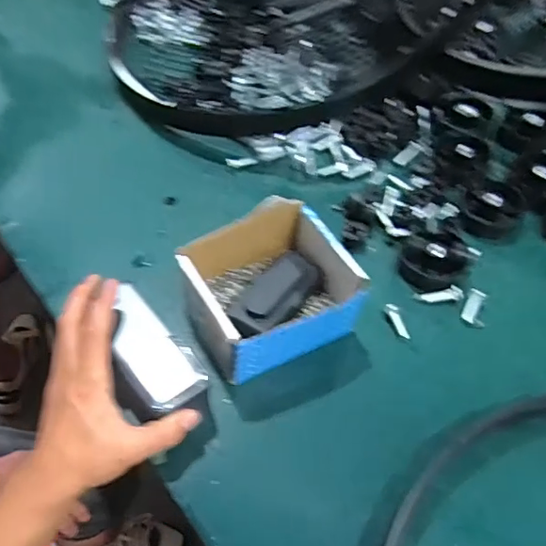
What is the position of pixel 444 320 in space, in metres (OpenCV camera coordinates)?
(0.159, 0.050, 0.523)

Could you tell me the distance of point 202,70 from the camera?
722 millimetres

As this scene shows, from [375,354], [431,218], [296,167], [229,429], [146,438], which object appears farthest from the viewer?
[296,167]

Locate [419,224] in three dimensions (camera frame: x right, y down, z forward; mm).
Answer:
(143, -43, 571)

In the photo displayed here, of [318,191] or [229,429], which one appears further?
[318,191]

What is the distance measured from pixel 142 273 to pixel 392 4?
460 millimetres

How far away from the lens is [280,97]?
2.294 feet

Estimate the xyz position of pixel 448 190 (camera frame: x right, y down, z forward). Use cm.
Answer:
(18.1, -8.0, 61.0)

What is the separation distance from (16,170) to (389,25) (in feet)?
1.60

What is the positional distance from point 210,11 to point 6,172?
37.6cm

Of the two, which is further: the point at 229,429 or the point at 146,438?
the point at 229,429

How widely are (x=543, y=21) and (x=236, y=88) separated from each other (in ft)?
1.27

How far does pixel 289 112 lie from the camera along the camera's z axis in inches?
24.64

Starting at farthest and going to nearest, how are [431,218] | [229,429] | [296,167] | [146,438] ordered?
[296,167] → [431,218] → [229,429] → [146,438]

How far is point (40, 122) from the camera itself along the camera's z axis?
63.7 cm

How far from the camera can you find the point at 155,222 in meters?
0.58

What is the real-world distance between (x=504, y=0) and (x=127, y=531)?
1.03 meters

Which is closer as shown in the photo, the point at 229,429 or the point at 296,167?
the point at 229,429

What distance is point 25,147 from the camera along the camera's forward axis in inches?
23.93

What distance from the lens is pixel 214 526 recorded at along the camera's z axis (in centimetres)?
38.2

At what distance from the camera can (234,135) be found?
2.141ft

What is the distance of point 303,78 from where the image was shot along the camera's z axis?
0.72 metres

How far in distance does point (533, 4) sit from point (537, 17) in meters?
0.03
